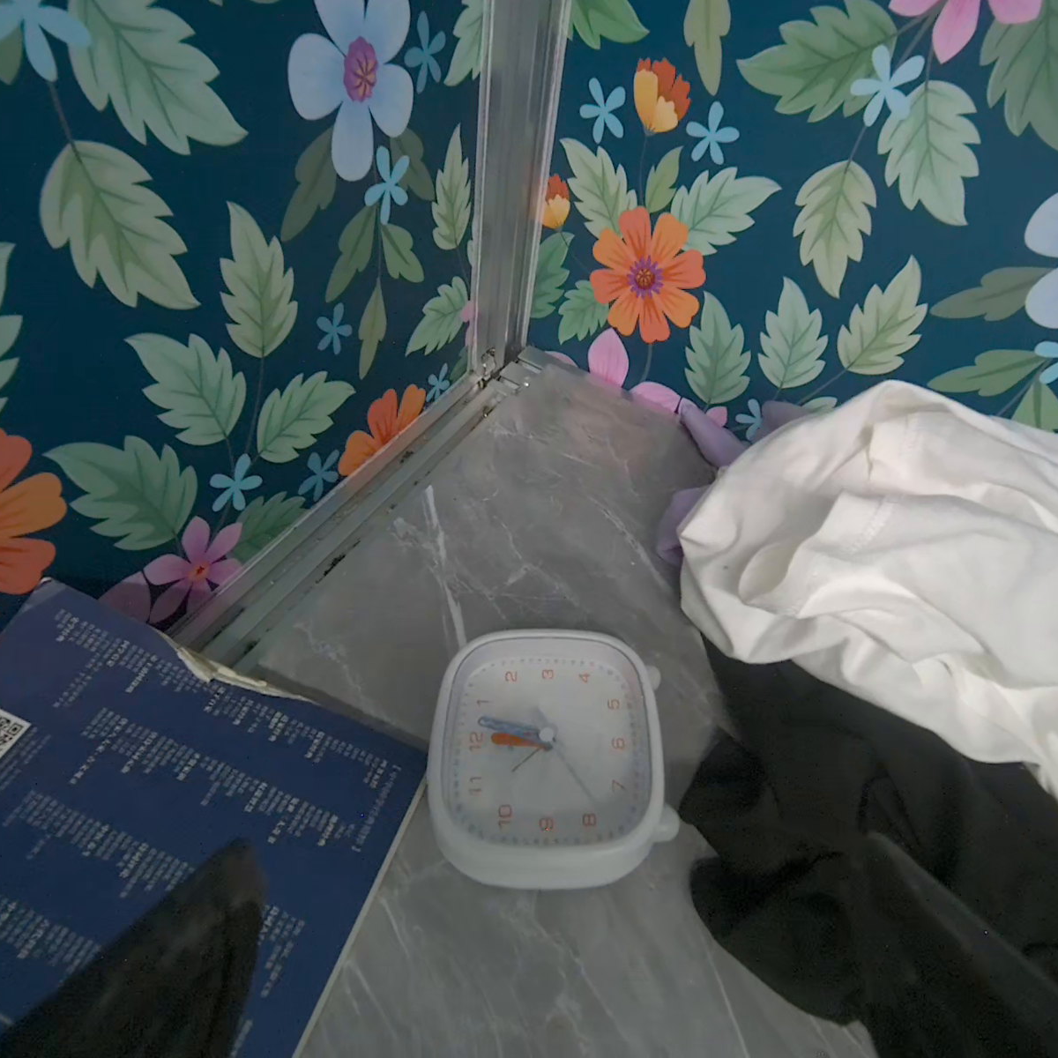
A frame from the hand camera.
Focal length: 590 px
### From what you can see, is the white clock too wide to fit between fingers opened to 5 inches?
No.

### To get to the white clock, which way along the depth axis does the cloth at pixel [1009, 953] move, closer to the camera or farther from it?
farther

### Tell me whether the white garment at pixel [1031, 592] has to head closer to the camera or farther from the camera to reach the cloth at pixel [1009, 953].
closer

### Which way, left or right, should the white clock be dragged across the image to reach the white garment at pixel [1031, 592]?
right

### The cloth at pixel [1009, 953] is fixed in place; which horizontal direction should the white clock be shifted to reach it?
right

